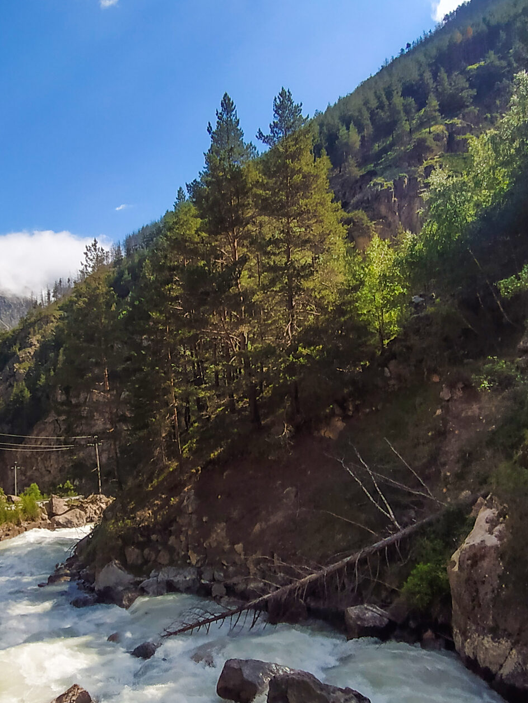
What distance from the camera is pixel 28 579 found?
2642 centimetres

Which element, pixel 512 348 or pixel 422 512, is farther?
pixel 512 348

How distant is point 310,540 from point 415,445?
5.32 meters

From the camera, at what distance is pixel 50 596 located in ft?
74.1

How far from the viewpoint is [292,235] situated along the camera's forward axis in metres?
26.1

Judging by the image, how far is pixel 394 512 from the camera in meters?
18.0

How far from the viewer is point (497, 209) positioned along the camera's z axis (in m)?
26.4

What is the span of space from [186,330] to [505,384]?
49.6ft

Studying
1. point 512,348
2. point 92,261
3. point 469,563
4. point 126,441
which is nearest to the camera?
point 469,563

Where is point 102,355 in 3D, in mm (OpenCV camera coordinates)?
(-10707, 291, 34125)

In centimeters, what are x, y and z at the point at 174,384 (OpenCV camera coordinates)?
(-516, 190, 2973)

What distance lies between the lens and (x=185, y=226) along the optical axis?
1216 inches

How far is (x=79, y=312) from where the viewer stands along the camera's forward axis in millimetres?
34096

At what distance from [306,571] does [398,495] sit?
13.4ft

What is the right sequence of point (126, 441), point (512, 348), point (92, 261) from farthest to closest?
1. point (92, 261)
2. point (126, 441)
3. point (512, 348)

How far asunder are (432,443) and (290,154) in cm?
1535

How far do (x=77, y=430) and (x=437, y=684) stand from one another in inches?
1405

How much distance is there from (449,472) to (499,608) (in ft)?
25.0

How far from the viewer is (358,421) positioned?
932 inches

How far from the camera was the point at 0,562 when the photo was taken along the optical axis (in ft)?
102

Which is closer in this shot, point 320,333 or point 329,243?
point 320,333

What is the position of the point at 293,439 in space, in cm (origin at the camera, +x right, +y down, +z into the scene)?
(121, 402, 2454)
